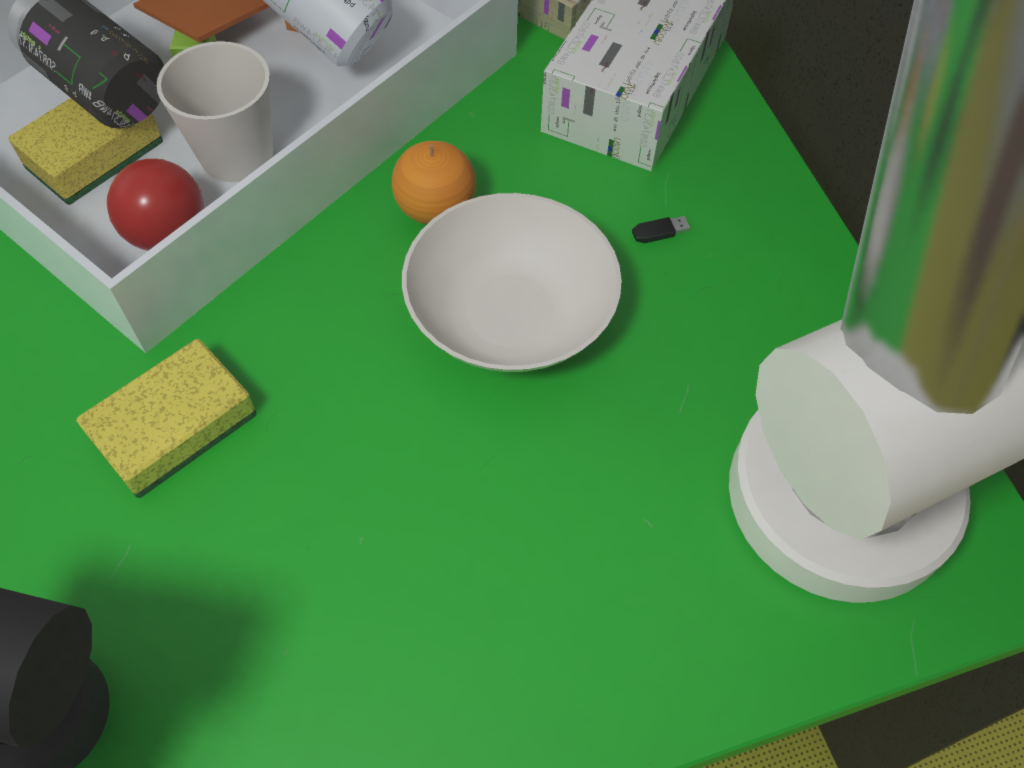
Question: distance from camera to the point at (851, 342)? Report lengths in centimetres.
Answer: 49.1 cm

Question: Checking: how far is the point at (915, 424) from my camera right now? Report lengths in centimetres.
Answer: 47.5 cm

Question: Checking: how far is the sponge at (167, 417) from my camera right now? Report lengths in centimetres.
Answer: 63.1 cm

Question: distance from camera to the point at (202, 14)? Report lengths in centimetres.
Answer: 81.8 cm

